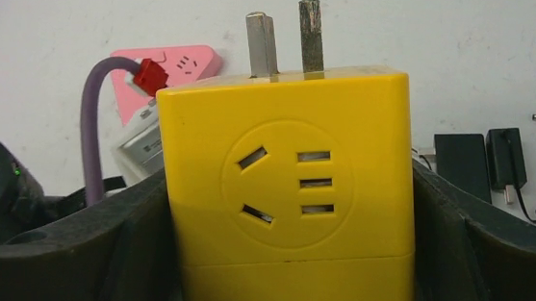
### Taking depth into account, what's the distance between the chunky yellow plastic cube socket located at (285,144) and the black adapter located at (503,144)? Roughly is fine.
about 326 mm

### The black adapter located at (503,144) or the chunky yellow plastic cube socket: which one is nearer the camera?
the chunky yellow plastic cube socket

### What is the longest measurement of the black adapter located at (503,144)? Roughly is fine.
about 65 mm

